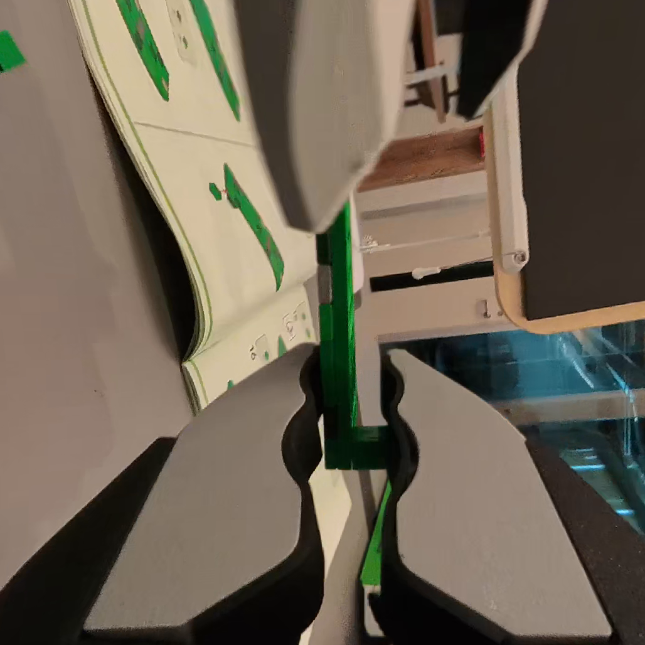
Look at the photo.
From the look of it, the plate at pixel (337, 362) is 10.9 cm from the camera.
The camera sees the spot at (327, 121) at a depth of 7.3 cm.
Going straight from the spot at (285, 506) to the plate at pixel (337, 362) covers 3.9 cm.
The depth of the spot at (426, 264) is 388.0 cm.
Of the spot at (433, 170) and the spot at (533, 534), the camera is farther from the spot at (433, 170).
Looking through the camera, the spot at (456, 406) is about 10.0 cm away.
